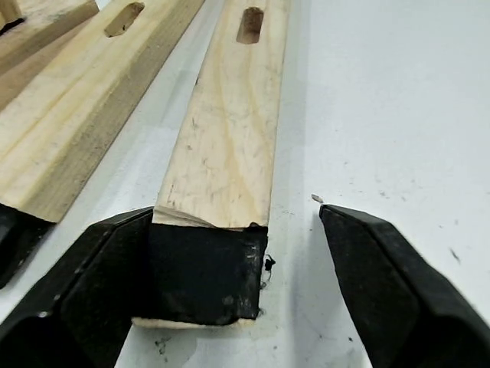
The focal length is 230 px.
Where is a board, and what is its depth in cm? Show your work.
Pixel: (208, 230)
Edge pixels: (171, 157), (273, 170)
Apparent size = sqrt((273 - 171)**2 + (170 - 157)**2) = 103 px
Real size ~ 4.0 cm
Distance = focal length * real size / apparent size = 230 * 4.0 / 103 = 8.9 cm
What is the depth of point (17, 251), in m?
0.09
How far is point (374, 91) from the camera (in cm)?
13.8
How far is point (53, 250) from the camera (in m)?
0.09
